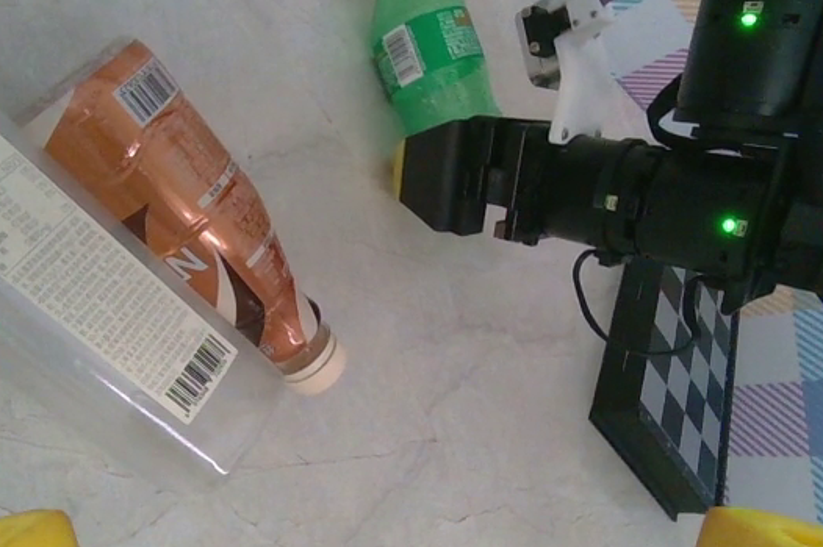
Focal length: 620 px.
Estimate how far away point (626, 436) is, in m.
0.503
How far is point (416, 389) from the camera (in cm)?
36.9
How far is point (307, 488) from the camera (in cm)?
30.3
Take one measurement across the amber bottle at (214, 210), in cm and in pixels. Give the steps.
Real size: about 13.6 cm
Endpoints: (72, 76), (322, 313)
Size in pixels = sqrt((322 - 72)^2 + (313 - 76)^2) = 344 px
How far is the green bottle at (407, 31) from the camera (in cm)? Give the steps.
Real size: about 5.9 cm
Endpoints: (370, 41), (469, 15)
Size in pixels = sqrt((469 - 370)^2 + (41 - 15)^2) = 102 px
Depth = focal length * real size / size in pixels = 620 * 5.9 / 102 = 35.9 cm
